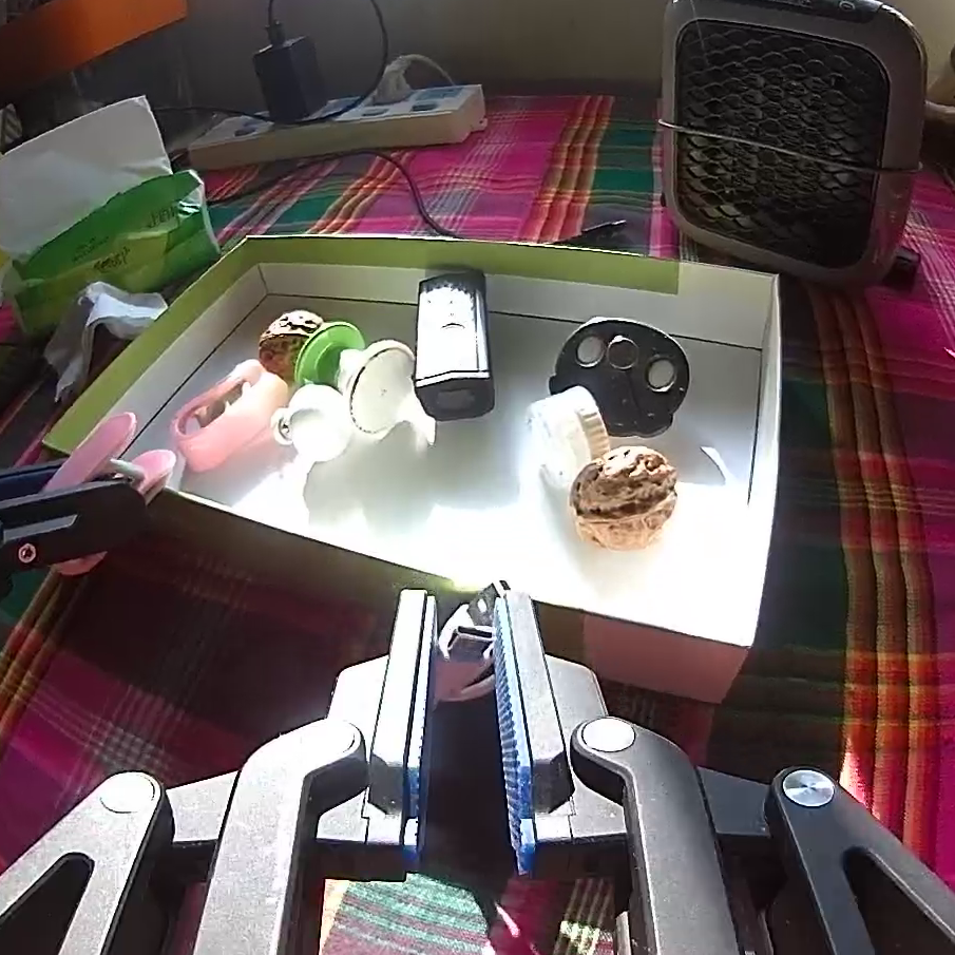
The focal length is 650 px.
Input: Before I do anything, I need to know how wide the smaller walnut seen at 622,498 is.
Output: 29mm
Input: What's farther from the viewpoint: the smaller walnut seen at 622,498 or the box seen at 458,508?
Output: the box
Input: Estimate how far from the lens the small grille-fronted heater seen at 791,94 is.
Output: 203mm
Input: How far do you reckon the smaller walnut seen at 622,498 is from the small grille-fronted heater seen at 791,94?
Output: 180mm
